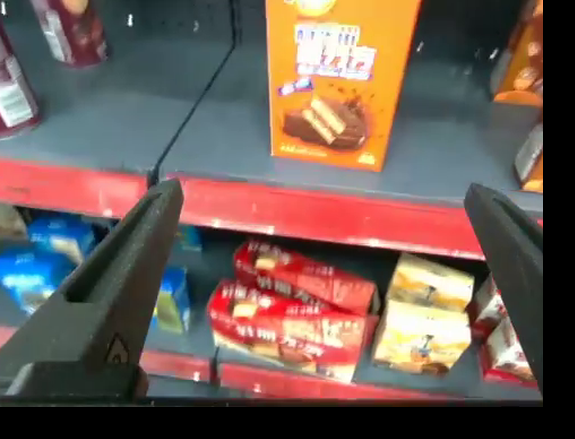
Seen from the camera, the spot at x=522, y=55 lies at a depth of 38.7 cm.
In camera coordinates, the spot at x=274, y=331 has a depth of 51.1 cm.
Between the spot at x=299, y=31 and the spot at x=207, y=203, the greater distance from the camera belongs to the spot at x=207, y=203.
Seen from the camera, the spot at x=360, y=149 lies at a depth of 33.2 cm.
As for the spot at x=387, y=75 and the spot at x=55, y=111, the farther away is the spot at x=55, y=111.
